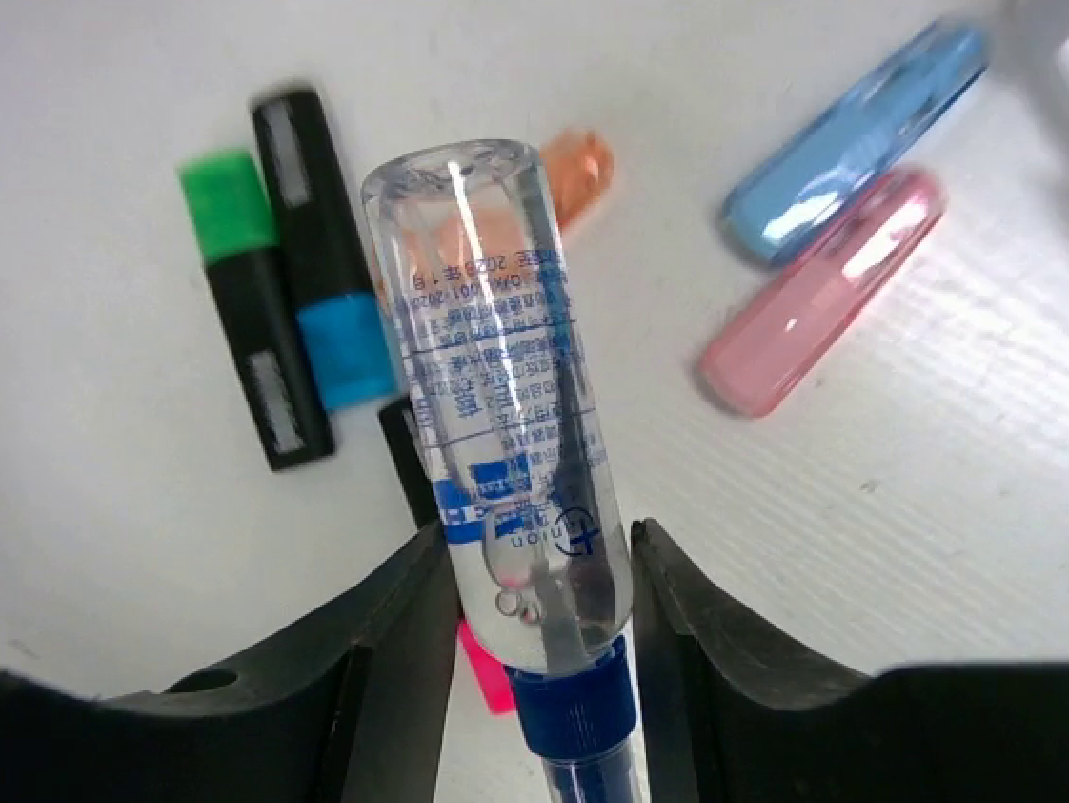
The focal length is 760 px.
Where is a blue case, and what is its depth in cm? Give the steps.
Pixel: (774, 212)
Opposite edges: (743, 245), (968, 25)
Size in the image = sqrt((968 - 743)^2 + (245 - 25)^2) = 315 px
Physical size: about 8.7 cm
Distance = focal length * physical size / size in the image = 760 * 8.7 / 315 = 21.0 cm
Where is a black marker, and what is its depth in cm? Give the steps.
Pixel: (229, 208)
Opposite edges: (213, 154), (300, 463)
Size in the image = sqrt((300 - 213)^2 + (463 - 154)^2) = 321 px
Physical size: about 10.5 cm
Distance = focal length * physical size / size in the image = 760 * 10.5 / 321 = 24.9 cm
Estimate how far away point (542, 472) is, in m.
0.12
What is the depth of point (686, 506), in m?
0.24
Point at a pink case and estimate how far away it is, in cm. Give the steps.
Pixel: (801, 313)
Opposite edges: (719, 398), (935, 182)
Size in the image = sqrt((935 - 719)^2 + (398 - 182)^2) = 305 px
Physical size: about 8.6 cm
Distance = focal length * physical size / size in the image = 760 * 8.6 / 305 = 21.4 cm
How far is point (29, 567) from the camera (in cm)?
27.7
